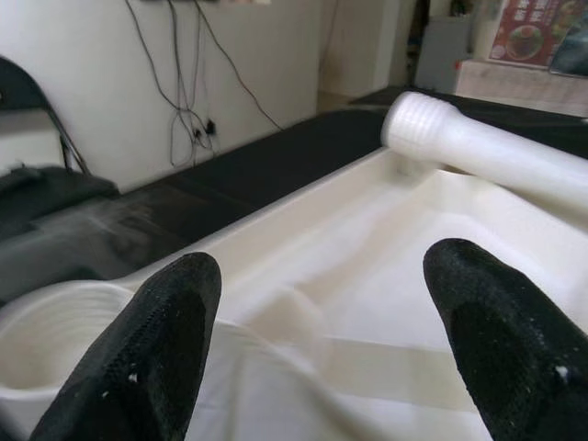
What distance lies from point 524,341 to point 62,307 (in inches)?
6.53

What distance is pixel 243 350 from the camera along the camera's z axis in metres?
0.12

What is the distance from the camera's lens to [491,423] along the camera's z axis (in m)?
0.07

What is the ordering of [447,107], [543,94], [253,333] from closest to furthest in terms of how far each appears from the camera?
[253,333] < [447,107] < [543,94]

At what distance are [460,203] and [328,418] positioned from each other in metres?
0.22

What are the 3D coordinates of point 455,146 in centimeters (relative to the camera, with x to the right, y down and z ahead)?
(11.6, -5.2, 26.9)

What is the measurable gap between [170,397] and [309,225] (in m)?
0.19

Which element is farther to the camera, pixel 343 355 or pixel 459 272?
pixel 343 355

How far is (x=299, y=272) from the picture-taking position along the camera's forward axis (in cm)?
22.1

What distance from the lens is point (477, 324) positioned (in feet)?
0.25

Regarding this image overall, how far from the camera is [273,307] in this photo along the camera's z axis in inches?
6.01

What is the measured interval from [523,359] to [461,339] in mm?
20

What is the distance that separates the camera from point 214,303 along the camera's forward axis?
97mm

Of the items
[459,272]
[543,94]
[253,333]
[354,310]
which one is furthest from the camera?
[543,94]

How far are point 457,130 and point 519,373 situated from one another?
23.7cm

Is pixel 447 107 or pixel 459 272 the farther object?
pixel 447 107

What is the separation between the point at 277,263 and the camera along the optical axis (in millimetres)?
229

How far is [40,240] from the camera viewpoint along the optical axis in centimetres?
25.8

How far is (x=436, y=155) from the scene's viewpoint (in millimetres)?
277

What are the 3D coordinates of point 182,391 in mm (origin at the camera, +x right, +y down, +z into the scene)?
(-22, 34, 74)

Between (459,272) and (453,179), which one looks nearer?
(459,272)

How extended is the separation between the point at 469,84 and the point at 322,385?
3.863ft

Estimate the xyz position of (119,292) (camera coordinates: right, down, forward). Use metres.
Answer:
(-0.076, 0.032, 0.166)
